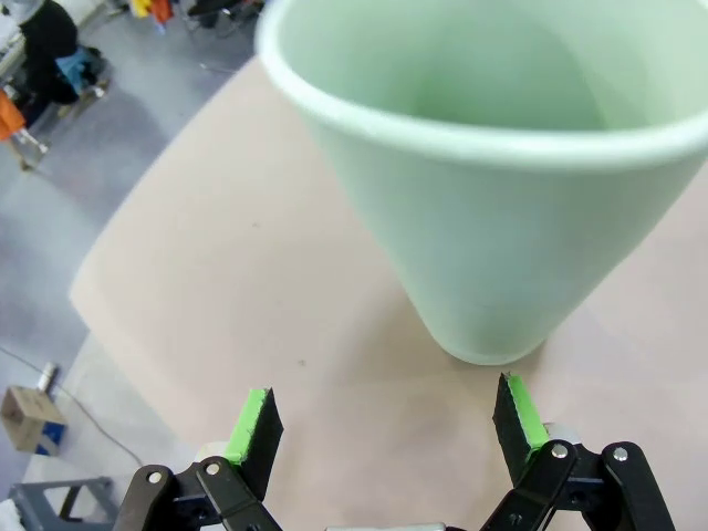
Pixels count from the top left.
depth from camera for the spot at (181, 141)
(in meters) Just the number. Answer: 0.305
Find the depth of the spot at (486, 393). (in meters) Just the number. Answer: 0.174
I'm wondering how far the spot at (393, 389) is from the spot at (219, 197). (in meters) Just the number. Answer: 0.178
